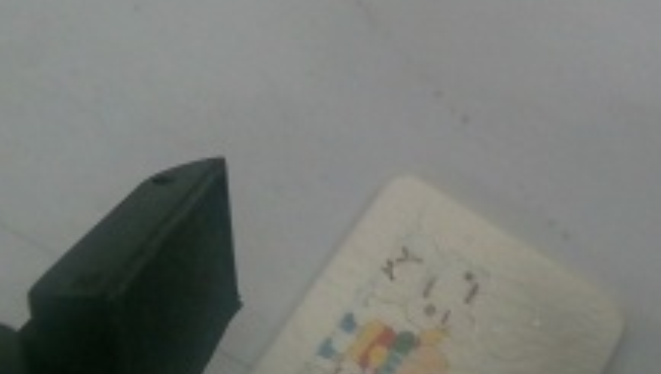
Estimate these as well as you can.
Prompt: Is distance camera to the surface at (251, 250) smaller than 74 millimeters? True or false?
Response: false

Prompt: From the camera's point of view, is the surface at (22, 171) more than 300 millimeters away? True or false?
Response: false

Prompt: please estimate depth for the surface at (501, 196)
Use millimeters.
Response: 145 millimeters

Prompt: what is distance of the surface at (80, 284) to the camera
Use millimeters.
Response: 70 millimeters

